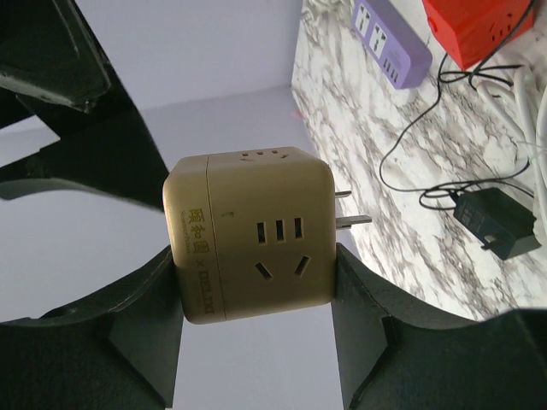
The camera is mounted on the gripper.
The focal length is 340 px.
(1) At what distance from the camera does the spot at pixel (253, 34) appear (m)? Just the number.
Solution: 0.817
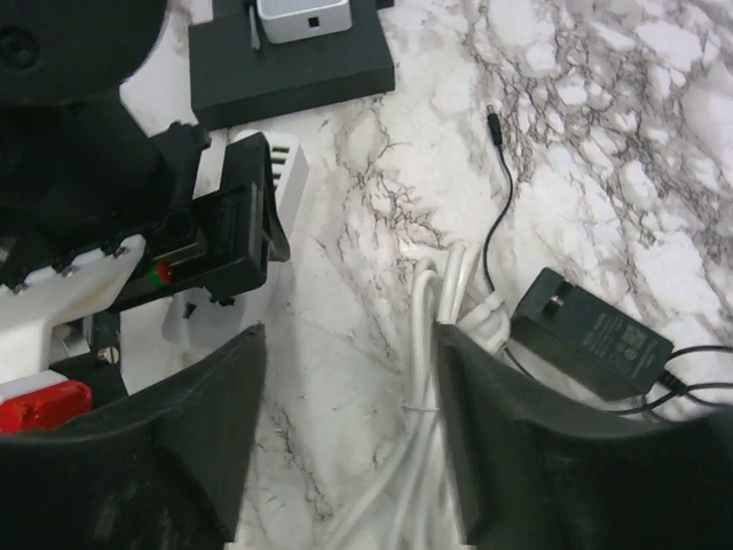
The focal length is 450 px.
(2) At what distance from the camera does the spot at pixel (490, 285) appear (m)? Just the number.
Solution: 0.287
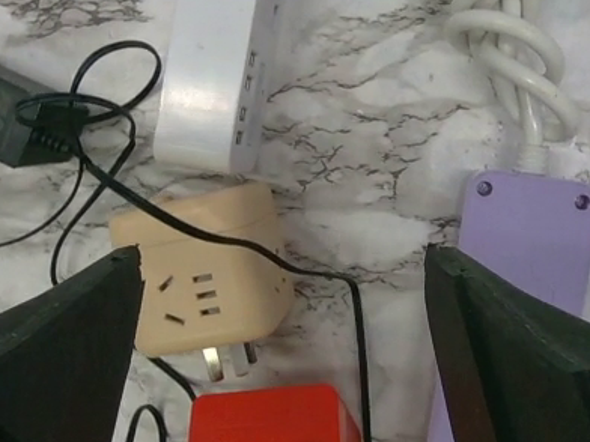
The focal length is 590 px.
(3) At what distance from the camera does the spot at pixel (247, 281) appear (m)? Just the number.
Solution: 0.219
